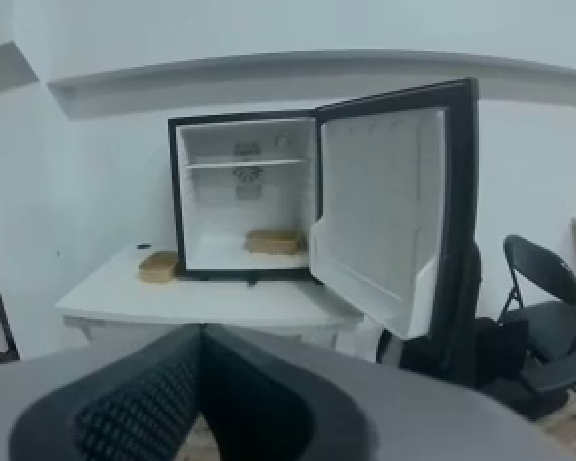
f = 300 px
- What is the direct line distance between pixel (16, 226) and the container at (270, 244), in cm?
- 111.7 cm
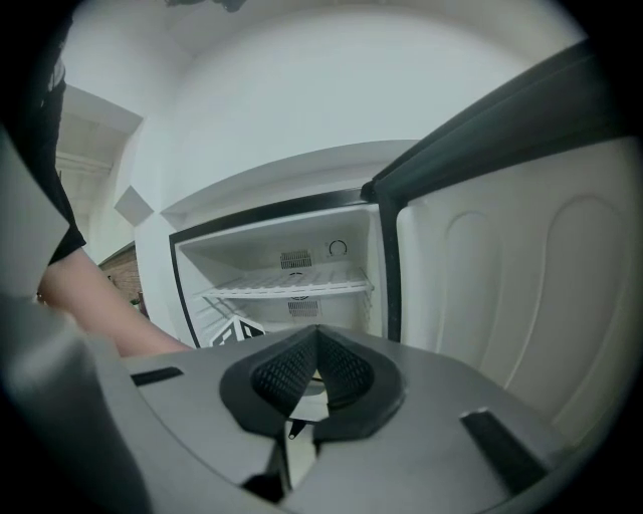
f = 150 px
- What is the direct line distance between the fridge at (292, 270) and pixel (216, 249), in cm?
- 20.9 cm
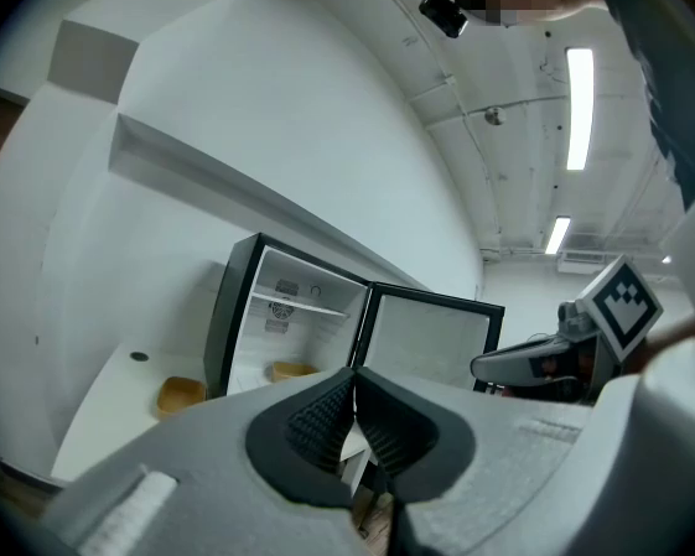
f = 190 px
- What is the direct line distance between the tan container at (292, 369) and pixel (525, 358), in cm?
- 70.5 cm
